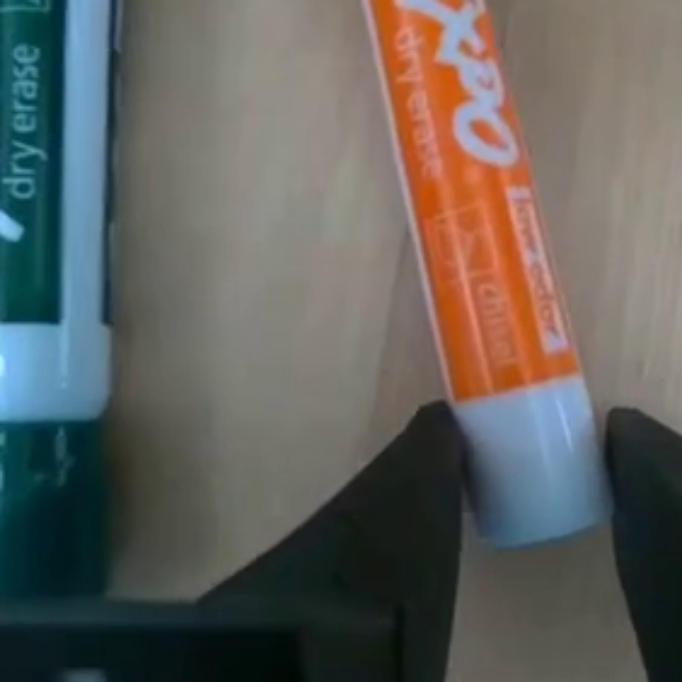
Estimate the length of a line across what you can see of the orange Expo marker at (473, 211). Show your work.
Actual span ~ 1.6 cm
Opposite edges: (412, 225), (535, 197)
Span in pixels = sqrt((535 - 412)**2 + (225 - 197)**2) = 126 px
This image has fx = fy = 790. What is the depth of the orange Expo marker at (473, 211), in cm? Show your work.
Distance = focal length * actual span / span in pixels = 790 * 1.6 / 126 = 10.0 cm
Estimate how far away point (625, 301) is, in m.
0.11
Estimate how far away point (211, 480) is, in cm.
10.8
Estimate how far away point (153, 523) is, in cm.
10.8
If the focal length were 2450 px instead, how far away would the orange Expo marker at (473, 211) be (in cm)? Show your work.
Distance = focal length * actual span / span in pixels = 2450 * 1.6 / 126 = 31.1 cm
